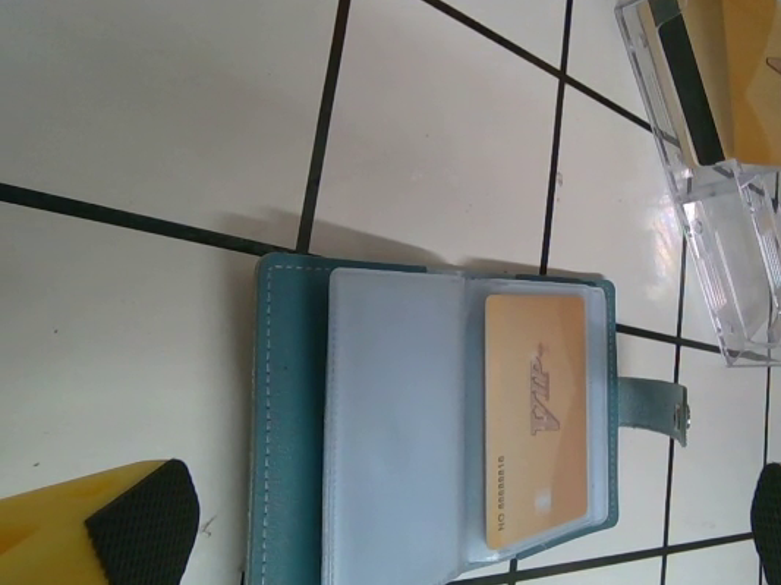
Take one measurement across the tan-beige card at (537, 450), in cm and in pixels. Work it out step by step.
Physical span ≈ 8.5 cm
Opposite edges: (537, 296), (537, 534)
Span in pixels = 534 - 296 = 238 px
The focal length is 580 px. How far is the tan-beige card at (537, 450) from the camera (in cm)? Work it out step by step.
Distance from the camera = focal length × physical span / span in pixels = 580 × 8.5 / 238 = 20.7 cm
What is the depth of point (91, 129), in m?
0.138
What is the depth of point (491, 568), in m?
0.208
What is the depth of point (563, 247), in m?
0.240
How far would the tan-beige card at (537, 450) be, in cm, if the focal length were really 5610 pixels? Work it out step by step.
Distance from the camera = focal length × physical span / span in pixels = 5610 × 8.5 / 238 = 200.4 cm
